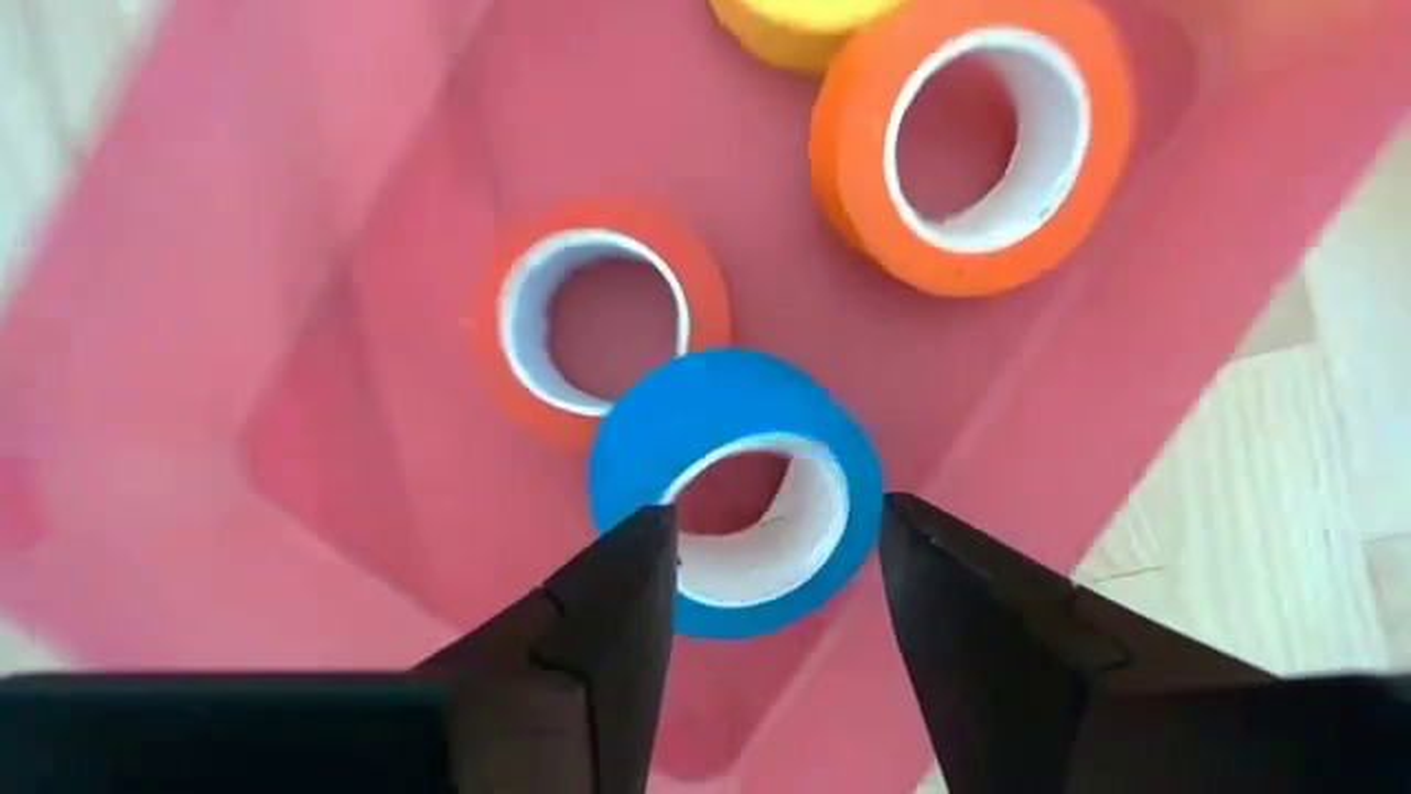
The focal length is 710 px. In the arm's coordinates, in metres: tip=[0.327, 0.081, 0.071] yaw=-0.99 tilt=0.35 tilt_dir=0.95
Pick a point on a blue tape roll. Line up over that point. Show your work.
Blue tape roll: at (733, 490)
Where the gripper would land: (787, 467)
Error right in the picture ≈ -0.014 m
Error up in the picture ≈ -0.007 m
Picture right, in the arm's axes = (cos(yaw), sin(yaw)) = (cos(-0.99), sin(-0.99)) = (0.549, -0.836)
Picture up, in the arm's axes = (-sin(yaw), cos(yaw)) = (0.836, 0.549)
Move = error right * picture right + error up * picture up = -0.014 * (0.549, -0.836) + (-0.007) * (0.836, 0.549) = (-0.014, 0.008) m
New position = tip + move = (0.327, 0.081) + (-0.014, 0.008) = (0.313, 0.089) m
Length of the move = sqrt((-0.014)^2 + 0.008^2) = 0.016 m
Lined up to begin with (within 0.02 m)? 0.016 < 0.02, so yes
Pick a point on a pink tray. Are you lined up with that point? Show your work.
Pink tray: at (267, 265)
Where the gripper would land: (787, 467)
Error right in the picture ≈ -0.146 m
Error up in the picture ≈ 0.053 m
Picture right, in the arm's axes = (cos(yaw), sin(yaw)) = (cos(-0.99), sin(-0.99)) = (0.549, -0.836)
Picture up, in the arm's axes = (-sin(yaw), cos(yaw)) = (0.836, 0.549)
Move = error right * picture right + error up * picture up = -0.146 * (0.549, -0.836) + 0.053 * (0.836, 0.549) = (-0.036, 0.151) m
New position = tip + move = (0.327, 0.081) + (-0.036, 0.151) = (0.291, 0.232) m
Length of the move = sqrt((-0.036)^2 + 0.151^2) = 0.155 m
Lined up (within 0.02 m)? 0.155 >= 0.02, so no
